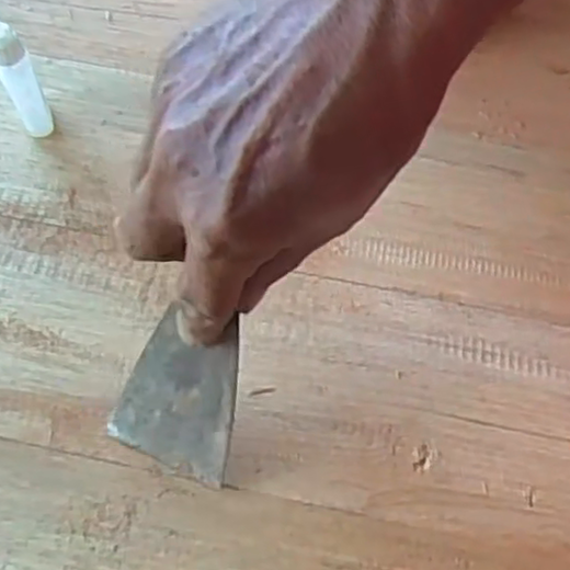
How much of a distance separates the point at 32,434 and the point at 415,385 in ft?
0.578

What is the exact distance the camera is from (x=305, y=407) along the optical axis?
1.148ft

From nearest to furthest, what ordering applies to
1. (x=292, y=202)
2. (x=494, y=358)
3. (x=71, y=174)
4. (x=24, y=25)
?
(x=292, y=202), (x=494, y=358), (x=71, y=174), (x=24, y=25)

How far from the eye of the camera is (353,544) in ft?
1.051

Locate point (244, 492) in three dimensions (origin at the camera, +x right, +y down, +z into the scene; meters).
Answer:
(-0.017, 0.091, 0.332)

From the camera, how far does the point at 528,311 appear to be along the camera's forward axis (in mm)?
376

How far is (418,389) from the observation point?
35.5 cm

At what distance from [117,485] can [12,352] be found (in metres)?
0.085

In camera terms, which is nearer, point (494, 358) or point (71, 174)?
point (494, 358)

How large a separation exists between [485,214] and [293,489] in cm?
17.8

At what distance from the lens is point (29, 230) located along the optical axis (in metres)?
0.398

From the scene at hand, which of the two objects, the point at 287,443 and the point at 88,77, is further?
the point at 88,77

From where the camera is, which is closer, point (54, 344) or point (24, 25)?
point (54, 344)

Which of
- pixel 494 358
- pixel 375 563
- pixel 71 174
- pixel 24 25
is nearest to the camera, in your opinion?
pixel 375 563

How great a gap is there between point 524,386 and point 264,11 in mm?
219

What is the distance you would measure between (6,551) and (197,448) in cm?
8.8

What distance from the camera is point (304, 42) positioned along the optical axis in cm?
21.6

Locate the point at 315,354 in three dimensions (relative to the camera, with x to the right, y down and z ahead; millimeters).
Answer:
(15, 33, 363)

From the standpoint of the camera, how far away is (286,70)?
218 mm

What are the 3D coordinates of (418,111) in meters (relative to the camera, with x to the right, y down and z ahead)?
(0.041, -0.053, 0.229)

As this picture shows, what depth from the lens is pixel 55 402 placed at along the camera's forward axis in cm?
35.1

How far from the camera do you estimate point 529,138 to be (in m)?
0.427

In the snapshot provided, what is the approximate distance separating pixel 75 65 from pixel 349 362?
24.5 centimetres
